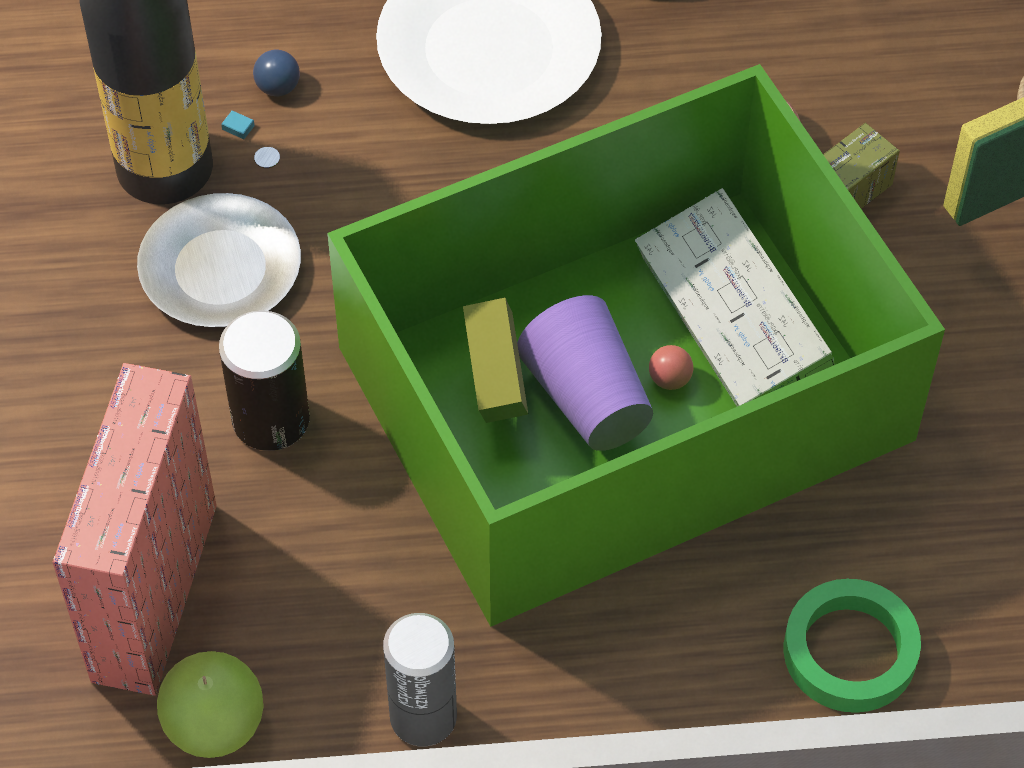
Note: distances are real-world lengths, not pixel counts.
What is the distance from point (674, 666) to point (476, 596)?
17.0cm

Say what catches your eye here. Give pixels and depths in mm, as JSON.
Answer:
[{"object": "can", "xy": [265, 380], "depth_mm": 2046}]

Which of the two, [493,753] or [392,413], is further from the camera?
[392,413]

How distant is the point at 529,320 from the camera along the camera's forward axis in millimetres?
2211

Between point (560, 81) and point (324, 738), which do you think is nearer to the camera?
point (324, 738)

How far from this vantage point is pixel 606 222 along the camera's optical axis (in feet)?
7.281

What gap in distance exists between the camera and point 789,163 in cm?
214.9

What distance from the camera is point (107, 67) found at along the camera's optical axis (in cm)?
213.0

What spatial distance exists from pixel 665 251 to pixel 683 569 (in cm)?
29.1

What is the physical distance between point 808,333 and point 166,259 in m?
0.567

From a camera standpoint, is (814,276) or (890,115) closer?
(814,276)

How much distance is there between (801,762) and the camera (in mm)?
1567

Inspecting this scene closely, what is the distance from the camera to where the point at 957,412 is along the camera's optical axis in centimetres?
216.5

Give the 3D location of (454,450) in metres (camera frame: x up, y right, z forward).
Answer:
(-0.051, -0.044, 1.947)

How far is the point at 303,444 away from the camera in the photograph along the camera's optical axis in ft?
7.045

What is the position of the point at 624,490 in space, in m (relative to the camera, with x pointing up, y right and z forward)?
(-0.083, 0.087, 1.971)

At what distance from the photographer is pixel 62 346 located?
2.200m

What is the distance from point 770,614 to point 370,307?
16.09 inches
